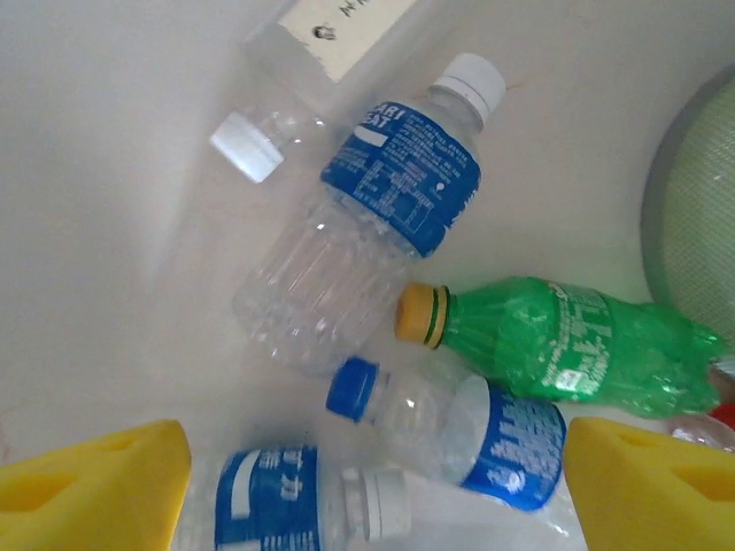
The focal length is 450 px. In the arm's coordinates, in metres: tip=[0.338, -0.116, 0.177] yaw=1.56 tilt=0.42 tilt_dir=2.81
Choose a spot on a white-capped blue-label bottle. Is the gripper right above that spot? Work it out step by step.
White-capped blue-label bottle: at (286, 505)
Where the gripper would land: (338, 334)
Gap right in the picture ≈ -0.026 m
Gap up in the picture ≈ -0.071 m
Picture right, in the arm's axes = (cos(yaw), sin(yaw)) = (cos(1.56), sin(1.56)) = (0.011, 1.000)
Picture up, in the arm's axes = (-sin(yaw), cos(yaw)) = (-1.000, 0.011)
Move = gap right · picture right + gap up · picture up = -0.026 · (0.011, 1.000) + (-0.071) · (-1.000, 0.011) = (0.071, -0.027) m
Target = tip + move = (0.338, -0.116) + (0.071, -0.027) = (0.409, -0.143) m
Length of the move = √(0.071² + (-0.027)²) = 0.076 m
Lined up (within 0.02 m)? 0.076 ≥ 0.02, so no
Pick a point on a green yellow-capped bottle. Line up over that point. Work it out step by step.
Green yellow-capped bottle: at (563, 344)
Where the gripper would land: (338, 334)
Gap right in the picture ≈ 0.100 m
Gap up in the picture ≈ -0.004 m
Picture right, in the arm's axes = (cos(yaw), sin(yaw)) = (cos(1.56), sin(1.56)) = (0.011, 1.000)
Picture up, in the arm's axes = (-sin(yaw), cos(yaw)) = (-1.000, 0.011)
Move = gap right · picture right + gap up · picture up = 0.100 · (0.011, 1.000) + (-0.004) · (-1.000, 0.011) = (0.005, 0.100) m
Target = tip + move = (0.338, -0.116) + (0.005, 0.100) = (0.343, -0.016) m
Length of the move = √(0.005² + 0.100²) = 0.100 m
Lined up before moving (within 0.02 m)? 0.100 ≥ 0.02, so no
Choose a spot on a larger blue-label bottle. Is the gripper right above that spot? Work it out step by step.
Larger blue-label bottle: at (368, 230)
Where the gripper would land: (338, 334)
Gap right in the picture ≈ 0.012 m
Gap up in the picture ≈ 0.049 m
Picture right, in the arm's axes = (cos(yaw), sin(yaw)) = (cos(1.56), sin(1.56)) = (0.011, 1.000)
Picture up, in the arm's axes = (-sin(yaw), cos(yaw)) = (-1.000, 0.011)
Move = gap right · picture right + gap up · picture up = 0.012 · (0.011, 1.000) + 0.049 · (-1.000, 0.011) = (-0.049, 0.013) m
Target = tip + move = (0.338, -0.116) + (-0.049, 0.013) = (0.289, -0.103) m
Length of the move = √((-0.049)² + 0.013²) = 0.051 m
Lined up (within 0.02 m)? 0.051 ≥ 0.02, so no
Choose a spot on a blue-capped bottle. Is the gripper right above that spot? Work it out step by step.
Blue-capped bottle: at (458, 425)
Where the gripper would land: (338, 334)
Gap right in the picture ≈ 0.054 m
Gap up in the picture ≈ -0.042 m
Picture right, in the arm's axes = (cos(yaw), sin(yaw)) = (cos(1.56), sin(1.56)) = (0.011, 1.000)
Picture up, in the arm's axes = (-sin(yaw), cos(yaw)) = (-1.000, 0.011)
Move = gap right · picture right + gap up · picture up = 0.054 · (0.011, 1.000) + (-0.042) · (-1.000, 0.011) = (0.043, 0.054) m
Target = tip + move = (0.338, -0.116) + (0.043, 0.054) = (0.381, -0.062) m
Length of the move = √(0.043² + 0.054²) = 0.069 m
Lined up (within 0.02 m)? 0.069 ≥ 0.02, so no
